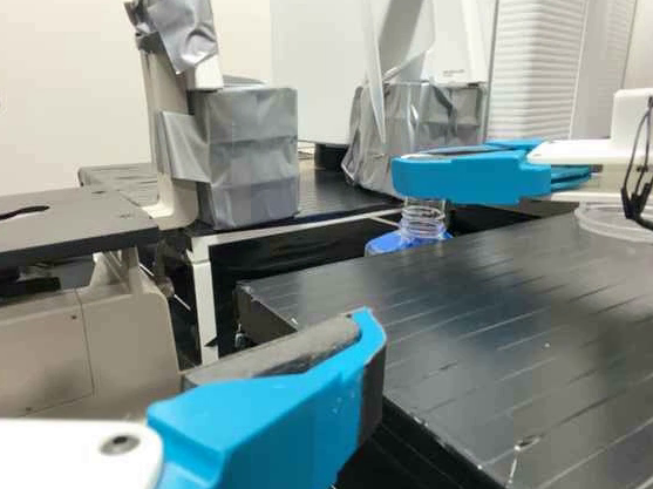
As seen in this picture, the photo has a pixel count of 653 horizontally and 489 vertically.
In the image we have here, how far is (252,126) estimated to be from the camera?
41.4 centimetres

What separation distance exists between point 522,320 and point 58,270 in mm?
351

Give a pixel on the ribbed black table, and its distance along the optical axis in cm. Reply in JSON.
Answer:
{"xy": [495, 351], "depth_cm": 23.1}

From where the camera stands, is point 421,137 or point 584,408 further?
point 421,137

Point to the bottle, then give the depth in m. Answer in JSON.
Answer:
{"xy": [424, 224], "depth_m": 0.421}

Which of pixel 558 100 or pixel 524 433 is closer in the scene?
pixel 524 433

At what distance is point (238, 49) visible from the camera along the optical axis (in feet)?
3.733

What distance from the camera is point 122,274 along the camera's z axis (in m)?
0.392

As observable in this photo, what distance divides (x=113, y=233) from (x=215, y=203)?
0.098 metres

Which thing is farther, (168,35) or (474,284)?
(168,35)

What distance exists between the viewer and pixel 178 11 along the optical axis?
1.184ft

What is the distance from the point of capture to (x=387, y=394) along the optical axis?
199 millimetres

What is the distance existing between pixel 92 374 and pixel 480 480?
1.012 feet

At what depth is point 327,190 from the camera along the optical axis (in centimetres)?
58.8

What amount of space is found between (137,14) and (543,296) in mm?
338

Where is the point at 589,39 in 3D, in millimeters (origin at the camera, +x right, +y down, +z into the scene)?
(295, -232, 602)

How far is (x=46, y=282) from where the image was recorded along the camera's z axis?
385 millimetres

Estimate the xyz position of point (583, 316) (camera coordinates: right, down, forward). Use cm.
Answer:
(12.9, 3.6, 26.5)

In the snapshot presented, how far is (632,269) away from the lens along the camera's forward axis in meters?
0.332
